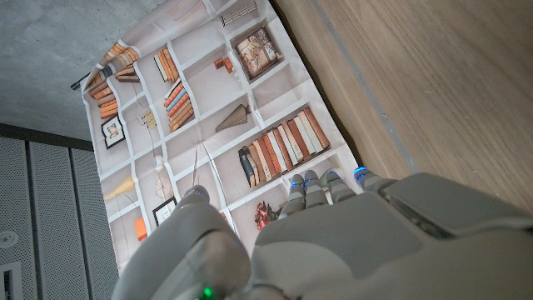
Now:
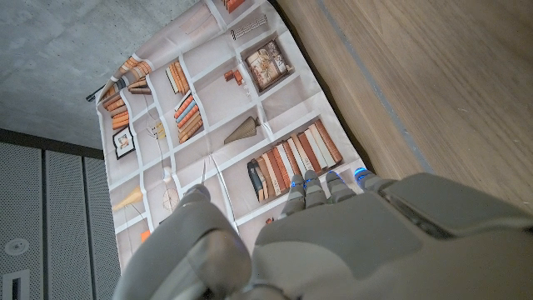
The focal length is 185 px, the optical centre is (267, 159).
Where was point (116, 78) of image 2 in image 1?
[102, 66]
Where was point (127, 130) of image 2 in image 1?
[115, 119]
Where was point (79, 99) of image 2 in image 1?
[63, 88]
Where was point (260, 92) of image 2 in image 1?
[250, 80]
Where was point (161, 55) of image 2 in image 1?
[148, 41]
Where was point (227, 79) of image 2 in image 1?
[217, 67]
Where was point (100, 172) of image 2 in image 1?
[89, 163]
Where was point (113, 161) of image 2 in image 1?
[103, 150]
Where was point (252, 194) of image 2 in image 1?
[244, 180]
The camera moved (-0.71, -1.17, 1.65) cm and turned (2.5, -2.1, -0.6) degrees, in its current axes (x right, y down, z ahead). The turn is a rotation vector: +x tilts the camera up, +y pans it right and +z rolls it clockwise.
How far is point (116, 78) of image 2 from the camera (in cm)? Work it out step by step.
Same point in image 1: (102, 66)
Lens distortion: small, but non-square pixels can throw off triangulation
Estimated depth ≈ 80.0 cm
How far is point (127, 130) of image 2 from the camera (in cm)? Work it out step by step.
Same point in image 1: (115, 119)
Lens distortion: small
Without the rotation = (115, 119) rotated by (-2.5, 2.1, 0.6) degrees = (128, 127)
Disparity in y = 127 − 130 = -3 px, too small to triangulate
Estimated depth ≈ 74.6 cm
